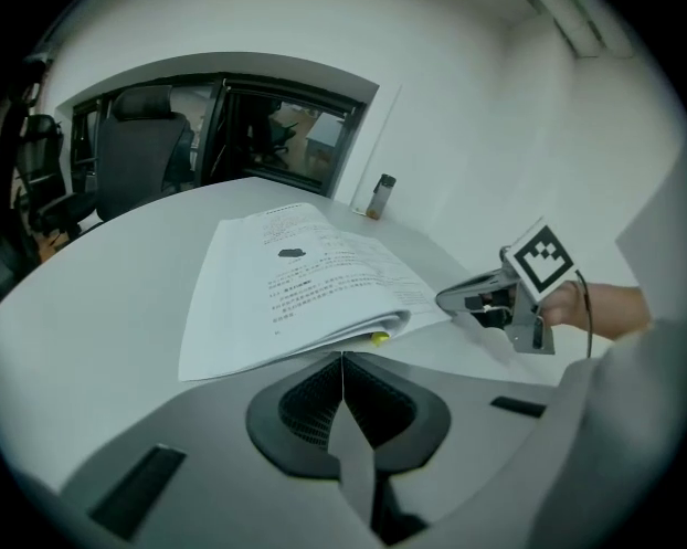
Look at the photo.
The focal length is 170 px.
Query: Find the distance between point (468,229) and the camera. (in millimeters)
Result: About 676 mm
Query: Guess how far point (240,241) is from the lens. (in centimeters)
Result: About 20.1 cm
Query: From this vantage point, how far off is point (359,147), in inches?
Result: About 25.9 in
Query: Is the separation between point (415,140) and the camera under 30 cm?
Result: No
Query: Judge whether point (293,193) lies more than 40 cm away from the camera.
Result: Yes
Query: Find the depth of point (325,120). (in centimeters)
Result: About 130.3 cm
